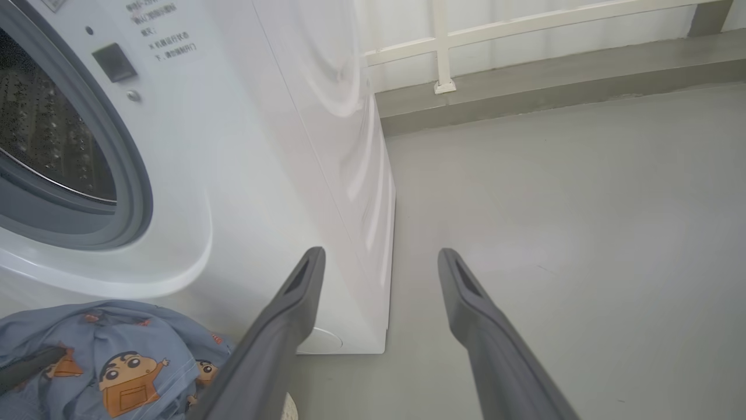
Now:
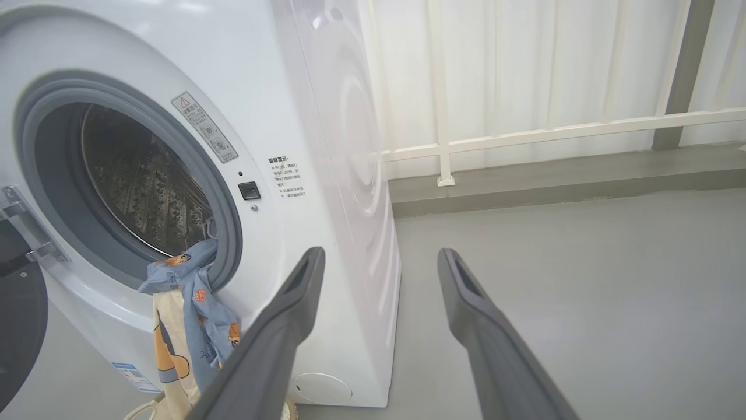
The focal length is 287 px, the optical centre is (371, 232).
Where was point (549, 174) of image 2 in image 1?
[568, 70]
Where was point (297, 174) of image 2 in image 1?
[168, 2]
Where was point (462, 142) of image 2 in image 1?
[463, 31]
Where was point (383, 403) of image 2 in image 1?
[380, 349]
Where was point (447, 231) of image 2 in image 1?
[447, 148]
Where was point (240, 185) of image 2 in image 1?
[97, 55]
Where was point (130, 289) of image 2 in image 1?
[38, 243]
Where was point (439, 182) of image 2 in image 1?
[437, 88]
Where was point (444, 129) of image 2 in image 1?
[441, 15]
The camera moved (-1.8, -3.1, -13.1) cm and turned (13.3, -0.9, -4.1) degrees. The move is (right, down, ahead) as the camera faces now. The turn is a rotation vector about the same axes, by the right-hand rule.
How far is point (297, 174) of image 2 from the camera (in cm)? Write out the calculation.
Same point in image 1: (168, 2)
Lens distortion: too large to triangulate
Estimated depth: about 30.1 cm
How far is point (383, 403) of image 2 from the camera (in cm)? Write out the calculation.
Same point in image 1: (380, 349)
Lens distortion: small
With the camera's turn undone = (380, 349) rotated by (-13.3, 0.9, 4.1) degrees = (374, 437)
Disparity in y = 437 - 403 = 34 px
Pixels from centre = 437 - 232 = 205 px
Depth = (focal length * move down - pixels from centre * move ahead) / disparity = (287 * (-3.1) - 205 * (-13.1)) / 34 = (-889.7 - (-2685.5)) / 34 = 1795.8 / 34 = 52.8 cm
